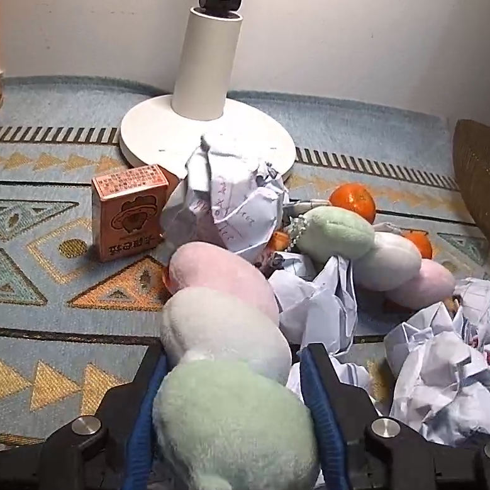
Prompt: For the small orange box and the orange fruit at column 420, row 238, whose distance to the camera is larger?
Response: the orange fruit

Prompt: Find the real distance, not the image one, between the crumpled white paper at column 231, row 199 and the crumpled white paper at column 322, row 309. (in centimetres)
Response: 7.0cm

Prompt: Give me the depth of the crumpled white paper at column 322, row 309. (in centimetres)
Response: 18.4cm

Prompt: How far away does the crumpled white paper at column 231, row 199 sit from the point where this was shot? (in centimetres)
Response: 19.0cm

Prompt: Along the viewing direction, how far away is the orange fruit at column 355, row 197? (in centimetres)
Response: 28.6cm

